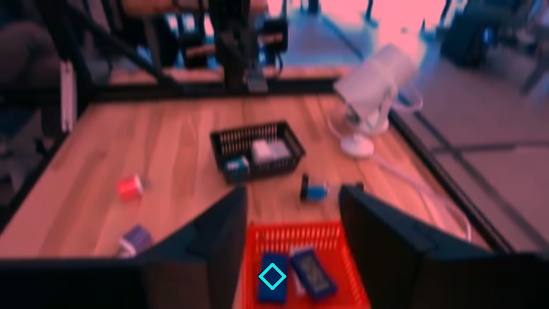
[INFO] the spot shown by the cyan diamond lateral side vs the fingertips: left
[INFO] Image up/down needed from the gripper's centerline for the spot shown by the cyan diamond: down
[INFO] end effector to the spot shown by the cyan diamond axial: 18 centimetres
